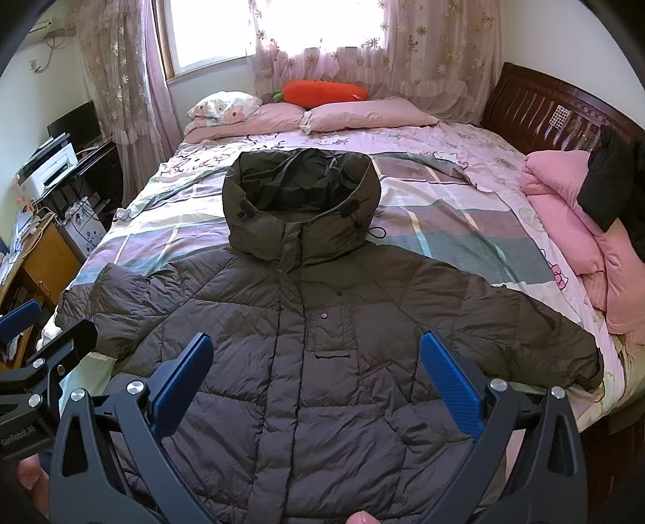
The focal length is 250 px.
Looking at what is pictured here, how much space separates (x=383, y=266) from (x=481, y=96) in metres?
1.556

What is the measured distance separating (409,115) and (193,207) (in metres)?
1.068

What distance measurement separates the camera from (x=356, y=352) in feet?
1.106

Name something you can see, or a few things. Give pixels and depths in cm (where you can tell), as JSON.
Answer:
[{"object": "pink folded quilt", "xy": [564, 218]}, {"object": "pillows", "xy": [362, 113], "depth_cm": 98.3}]

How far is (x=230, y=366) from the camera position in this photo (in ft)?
1.070

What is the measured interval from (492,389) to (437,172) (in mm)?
809

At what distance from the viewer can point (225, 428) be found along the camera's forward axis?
25.2 cm

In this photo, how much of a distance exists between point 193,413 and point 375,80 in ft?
5.276

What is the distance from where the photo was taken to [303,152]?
48.3cm

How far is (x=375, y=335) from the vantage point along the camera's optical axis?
13.86 inches

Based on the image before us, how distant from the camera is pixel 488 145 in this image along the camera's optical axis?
2.920 ft

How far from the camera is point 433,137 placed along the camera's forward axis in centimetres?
92.4

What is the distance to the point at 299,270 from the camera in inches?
17.50

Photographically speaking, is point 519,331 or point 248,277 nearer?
point 519,331

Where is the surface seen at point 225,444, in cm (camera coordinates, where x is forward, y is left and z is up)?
(23.3, 11.1, -22.1)

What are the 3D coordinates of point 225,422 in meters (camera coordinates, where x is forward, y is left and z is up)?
(0.259, 0.116, -0.203)

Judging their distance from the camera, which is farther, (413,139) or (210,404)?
(413,139)

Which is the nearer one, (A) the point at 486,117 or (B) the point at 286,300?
(B) the point at 286,300
